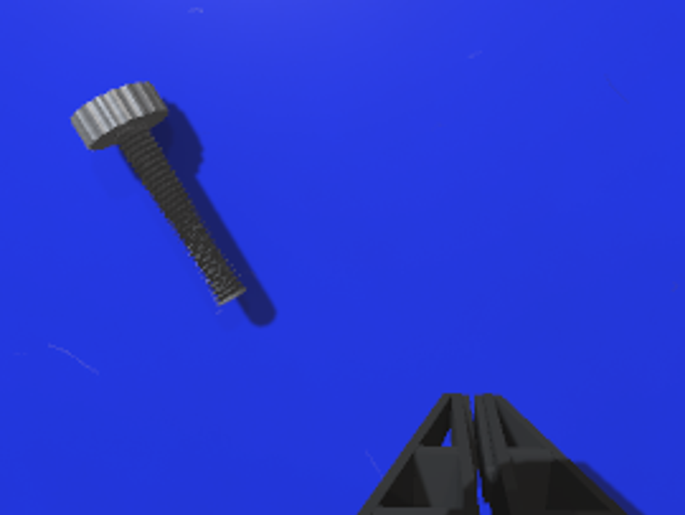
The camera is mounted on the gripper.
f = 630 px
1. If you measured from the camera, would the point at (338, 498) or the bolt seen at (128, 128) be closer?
The bolt seen at (128, 128), by the look of it.
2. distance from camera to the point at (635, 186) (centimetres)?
It's about 14.2 centimetres away.
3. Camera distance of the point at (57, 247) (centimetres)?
About 17.0 centimetres.
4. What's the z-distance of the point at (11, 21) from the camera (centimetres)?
15.9 centimetres or so.
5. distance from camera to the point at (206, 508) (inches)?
7.1 inches from the camera.
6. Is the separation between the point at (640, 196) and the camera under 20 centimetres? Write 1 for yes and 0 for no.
1
